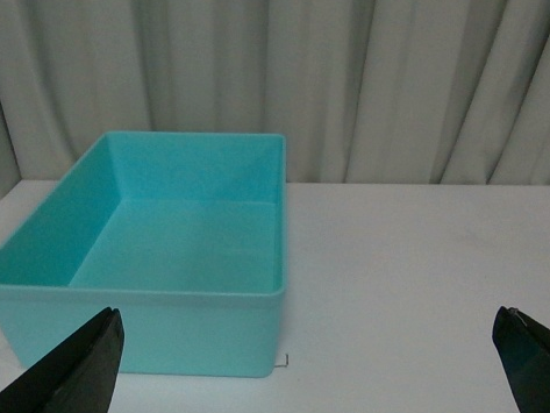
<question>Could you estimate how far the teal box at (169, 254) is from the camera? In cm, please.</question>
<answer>I'd say 54.1 cm.</answer>
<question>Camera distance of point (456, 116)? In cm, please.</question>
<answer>63.8 cm.</answer>
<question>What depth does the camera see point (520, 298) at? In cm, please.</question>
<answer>The depth is 50.8 cm.</answer>
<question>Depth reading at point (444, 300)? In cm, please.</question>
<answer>The depth is 50.1 cm.</answer>
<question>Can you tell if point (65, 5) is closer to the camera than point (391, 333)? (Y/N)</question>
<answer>N.</answer>
